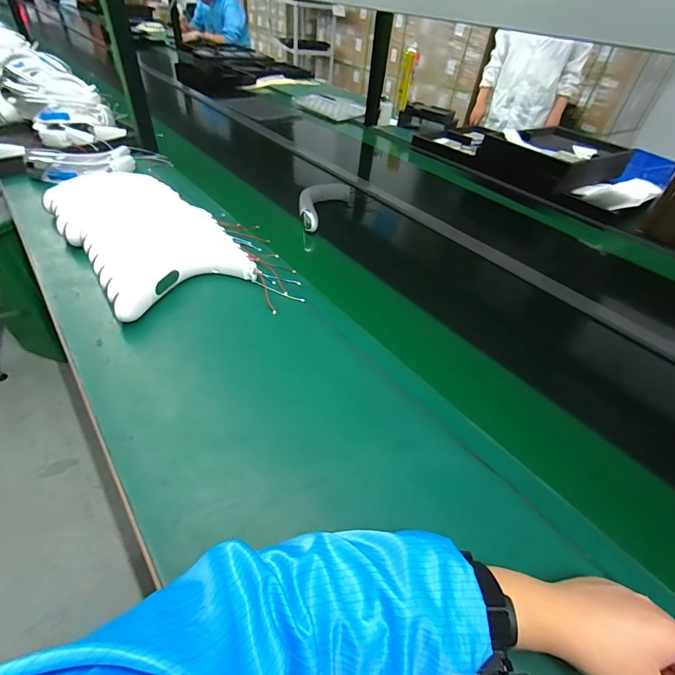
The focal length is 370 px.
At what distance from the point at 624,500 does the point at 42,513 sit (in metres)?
1.394

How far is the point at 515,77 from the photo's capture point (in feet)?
6.878

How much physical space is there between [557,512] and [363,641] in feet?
0.912

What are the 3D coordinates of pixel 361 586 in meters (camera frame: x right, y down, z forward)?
(0.018, 0.189, 0.281)

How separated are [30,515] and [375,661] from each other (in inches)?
48.76

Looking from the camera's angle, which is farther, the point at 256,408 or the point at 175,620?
the point at 256,408

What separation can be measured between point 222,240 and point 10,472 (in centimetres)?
108.5

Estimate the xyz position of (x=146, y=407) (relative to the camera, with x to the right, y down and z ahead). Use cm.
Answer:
(-24.3, 9.0, 47.3)

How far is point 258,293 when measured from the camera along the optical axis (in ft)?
2.148

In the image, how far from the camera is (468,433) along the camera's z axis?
0.486m

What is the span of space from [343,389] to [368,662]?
0.295 metres

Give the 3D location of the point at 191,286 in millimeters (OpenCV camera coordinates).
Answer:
(-259, -91, 658)

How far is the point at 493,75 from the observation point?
224.5cm

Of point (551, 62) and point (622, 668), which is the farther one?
point (551, 62)

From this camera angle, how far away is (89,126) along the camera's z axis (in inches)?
42.86

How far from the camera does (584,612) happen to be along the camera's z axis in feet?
0.956

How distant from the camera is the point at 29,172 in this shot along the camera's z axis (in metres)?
0.921

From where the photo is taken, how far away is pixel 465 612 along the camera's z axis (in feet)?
0.922

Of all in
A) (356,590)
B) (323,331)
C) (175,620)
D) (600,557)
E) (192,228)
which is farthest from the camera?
(192,228)

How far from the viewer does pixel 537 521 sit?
409 millimetres

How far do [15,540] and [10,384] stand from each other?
721 millimetres

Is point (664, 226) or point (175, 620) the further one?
point (664, 226)

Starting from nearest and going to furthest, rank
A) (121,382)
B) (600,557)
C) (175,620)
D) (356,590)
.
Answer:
1. (175,620)
2. (356,590)
3. (600,557)
4. (121,382)
